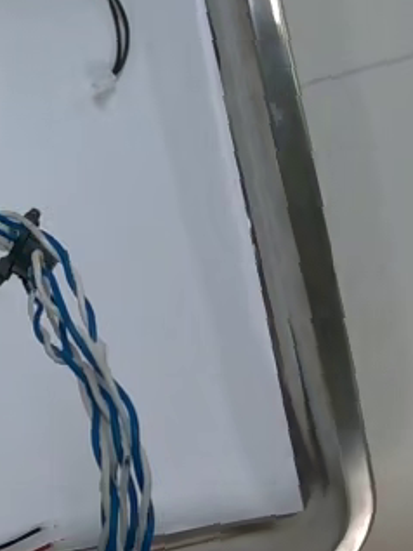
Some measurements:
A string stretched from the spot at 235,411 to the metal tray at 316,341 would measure 5.0 centimeters.
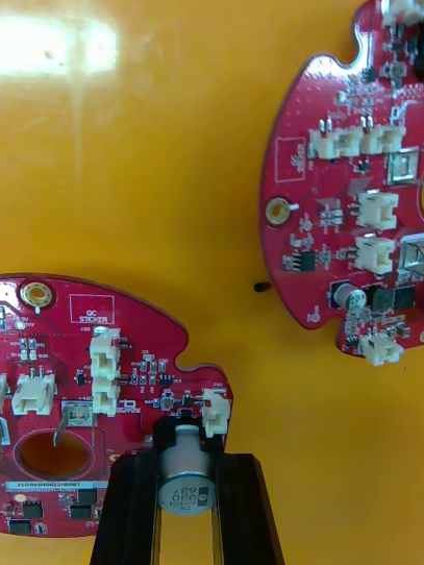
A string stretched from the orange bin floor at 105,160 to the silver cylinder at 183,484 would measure 7.9 centimeters.
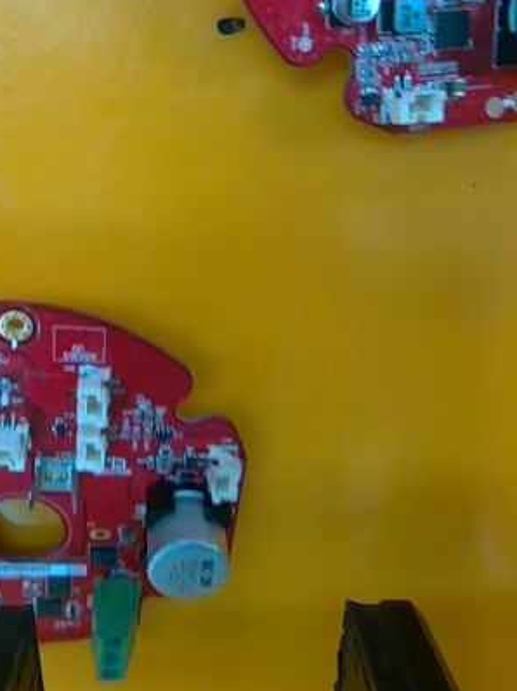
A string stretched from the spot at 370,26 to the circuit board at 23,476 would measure 10.8 centimeters.
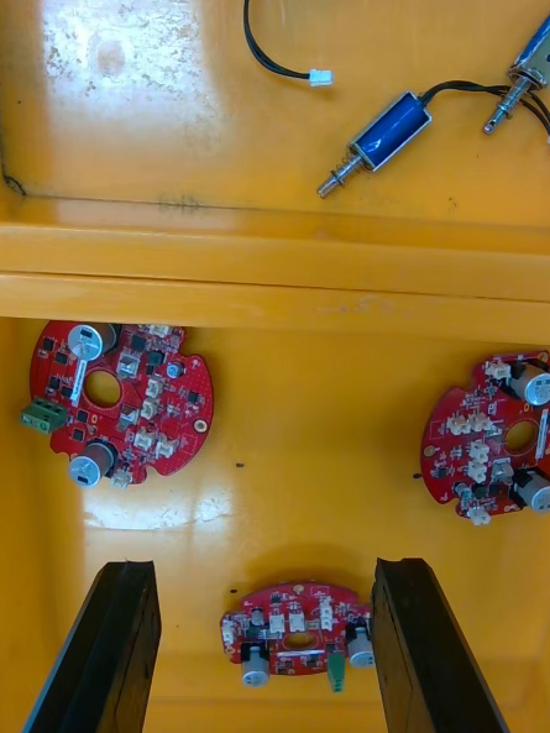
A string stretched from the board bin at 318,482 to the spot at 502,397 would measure 10.2 centimeters.
